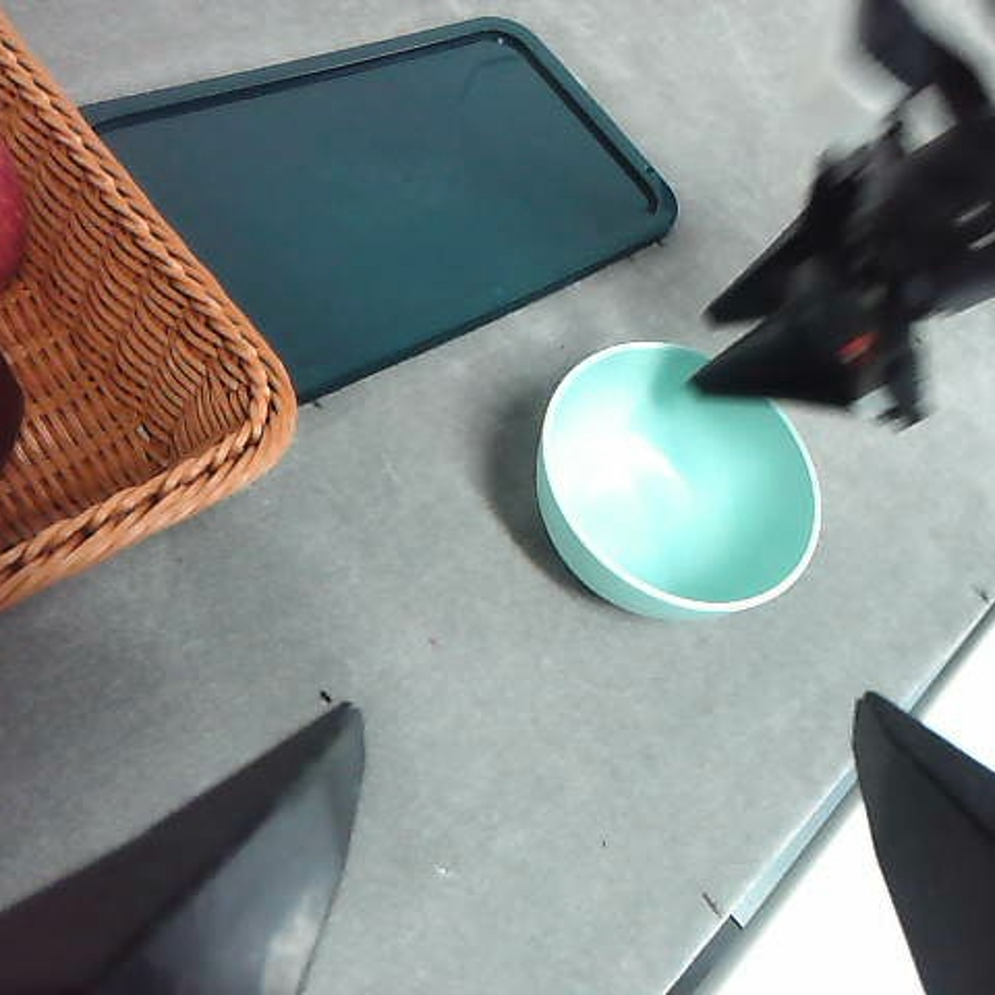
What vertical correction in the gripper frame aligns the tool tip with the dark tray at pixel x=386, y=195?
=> 0.049 meters up
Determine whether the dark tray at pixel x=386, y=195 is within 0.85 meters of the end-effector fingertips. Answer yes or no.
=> yes
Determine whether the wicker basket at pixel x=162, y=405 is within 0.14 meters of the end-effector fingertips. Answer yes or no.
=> no
